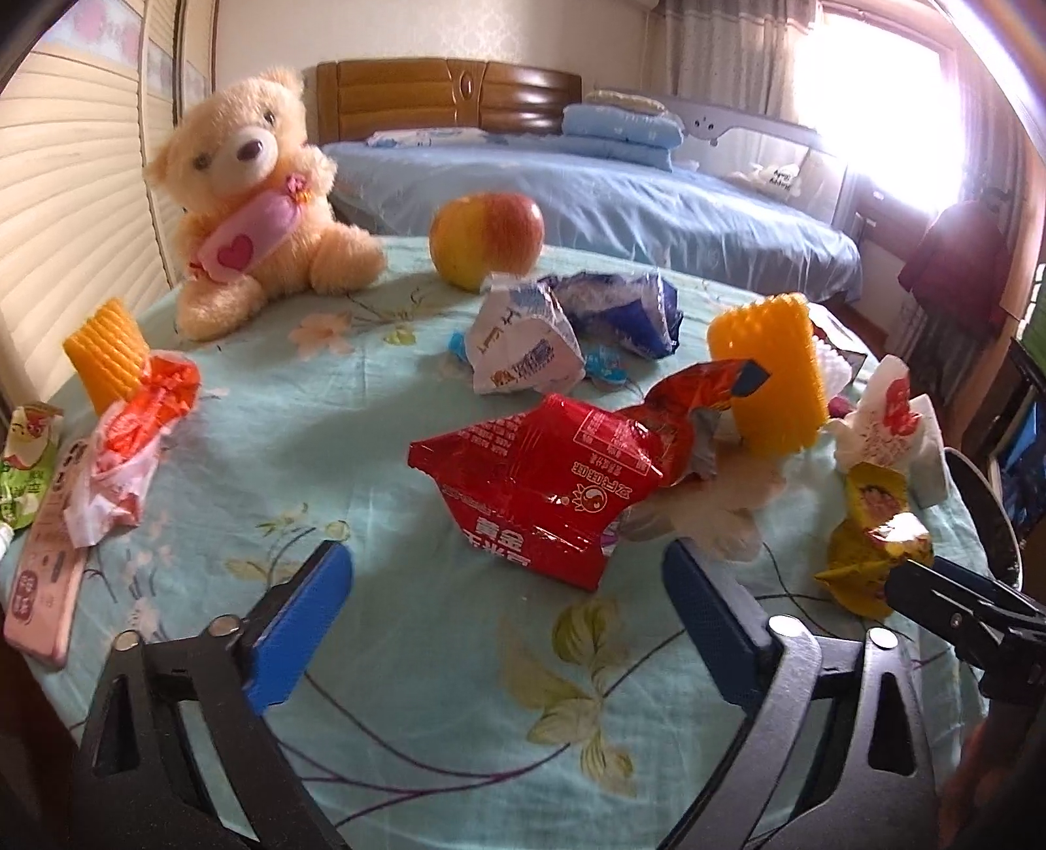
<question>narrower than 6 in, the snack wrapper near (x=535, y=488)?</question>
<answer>yep</answer>
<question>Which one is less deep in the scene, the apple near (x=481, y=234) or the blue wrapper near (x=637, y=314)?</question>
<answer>the blue wrapper</answer>
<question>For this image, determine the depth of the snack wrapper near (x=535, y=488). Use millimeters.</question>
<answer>~124 mm</answer>
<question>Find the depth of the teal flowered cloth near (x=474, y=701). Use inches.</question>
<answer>~4.1 in</answer>
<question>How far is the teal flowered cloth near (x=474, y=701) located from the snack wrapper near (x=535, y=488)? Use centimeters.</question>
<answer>~7.1 cm</answer>
